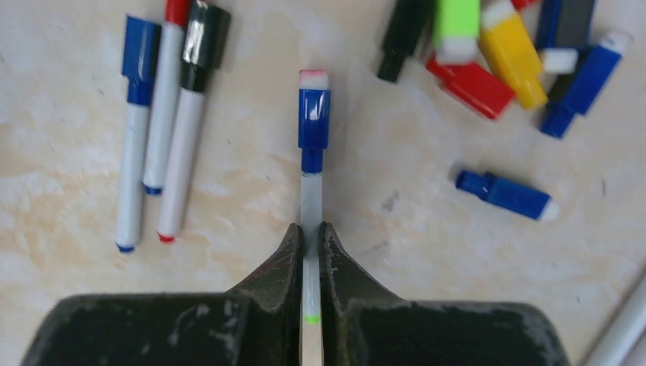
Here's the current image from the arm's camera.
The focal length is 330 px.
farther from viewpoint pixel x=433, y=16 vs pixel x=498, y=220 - Pixel x=498, y=220
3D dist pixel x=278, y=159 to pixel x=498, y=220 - 102 millimetres
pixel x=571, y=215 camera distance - 144 millimetres
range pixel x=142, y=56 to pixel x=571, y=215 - 192 millimetres
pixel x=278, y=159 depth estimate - 146 millimetres
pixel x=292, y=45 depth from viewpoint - 133 millimetres
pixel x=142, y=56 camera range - 126 millimetres
